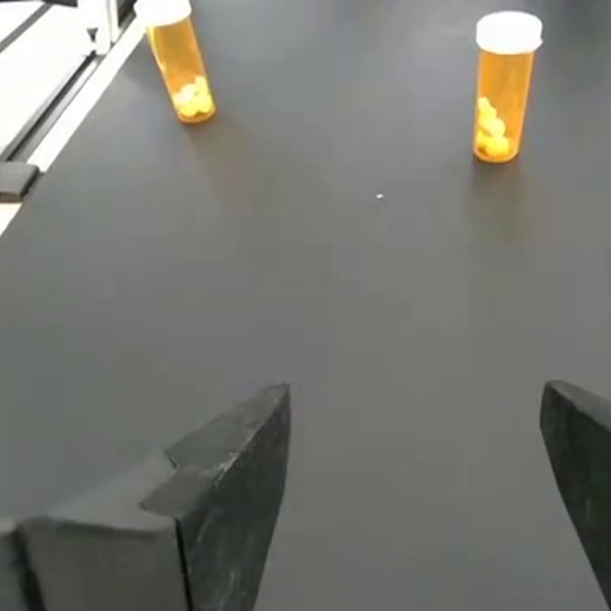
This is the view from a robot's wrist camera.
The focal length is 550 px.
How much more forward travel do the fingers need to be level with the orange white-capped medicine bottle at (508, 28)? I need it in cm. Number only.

16.2

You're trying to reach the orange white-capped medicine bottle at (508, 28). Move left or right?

right

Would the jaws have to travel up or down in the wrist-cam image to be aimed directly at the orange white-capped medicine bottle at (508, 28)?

up

